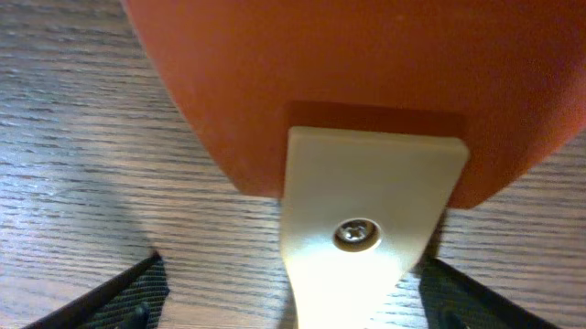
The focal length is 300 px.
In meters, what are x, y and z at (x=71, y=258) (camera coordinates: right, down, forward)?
(-0.070, 0.030, 0.094)

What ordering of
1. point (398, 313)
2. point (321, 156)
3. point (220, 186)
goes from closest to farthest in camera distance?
point (321, 156) → point (220, 186) → point (398, 313)

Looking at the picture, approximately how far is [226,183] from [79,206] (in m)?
0.043

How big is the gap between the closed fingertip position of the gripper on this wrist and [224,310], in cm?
3.3

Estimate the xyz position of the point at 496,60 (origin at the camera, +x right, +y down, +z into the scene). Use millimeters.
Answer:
(34, -17, 49)

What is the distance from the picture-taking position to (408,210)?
0.200 feet

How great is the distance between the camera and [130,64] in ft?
0.207

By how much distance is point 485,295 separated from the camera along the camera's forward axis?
68mm

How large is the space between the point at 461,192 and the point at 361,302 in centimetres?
3.8

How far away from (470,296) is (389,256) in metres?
0.022

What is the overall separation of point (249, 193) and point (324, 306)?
0.040 m

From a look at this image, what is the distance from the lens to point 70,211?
0.275 ft

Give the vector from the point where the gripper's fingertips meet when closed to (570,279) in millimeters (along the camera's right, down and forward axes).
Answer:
(95, 4, 4)

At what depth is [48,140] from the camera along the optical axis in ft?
0.236

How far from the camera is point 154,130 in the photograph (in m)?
0.071

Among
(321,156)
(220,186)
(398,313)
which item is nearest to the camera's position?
(321,156)

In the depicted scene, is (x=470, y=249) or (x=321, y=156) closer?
(x=321, y=156)

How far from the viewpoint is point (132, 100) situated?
2.64 inches

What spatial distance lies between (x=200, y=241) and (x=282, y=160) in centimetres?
4.7

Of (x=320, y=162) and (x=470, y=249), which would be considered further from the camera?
(x=470, y=249)

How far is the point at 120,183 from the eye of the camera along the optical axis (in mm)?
79

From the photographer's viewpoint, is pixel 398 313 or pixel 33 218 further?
pixel 398 313

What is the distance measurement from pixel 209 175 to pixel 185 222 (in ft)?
0.062

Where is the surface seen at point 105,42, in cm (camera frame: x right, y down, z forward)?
(-3.8, -2.5, 6.1)

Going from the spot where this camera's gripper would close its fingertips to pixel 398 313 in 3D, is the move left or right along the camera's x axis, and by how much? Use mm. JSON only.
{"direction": "right", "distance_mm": 40}

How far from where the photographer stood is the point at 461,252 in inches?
3.65

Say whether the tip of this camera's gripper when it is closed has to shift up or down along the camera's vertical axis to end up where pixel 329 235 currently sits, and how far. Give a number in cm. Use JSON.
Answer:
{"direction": "up", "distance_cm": 1.9}
